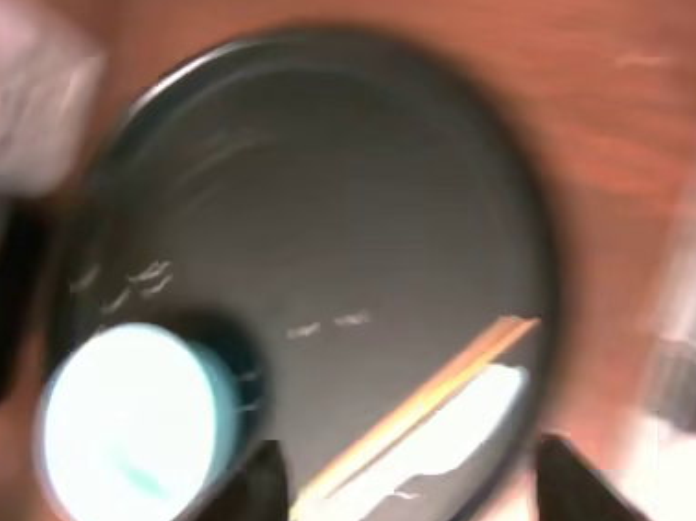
**Question:** How far left or right should I steer the arm to line up with the chopstick? No need to be exact. Use a full sentence.
**Answer:** The left-right offset of the chopstick with respect to the end effector is 2 inches to the right.

**Question:** Tool tip moves 10 inches along its heading. Still short of the chopstick afterwards? Yes or no?
**Answer:** no

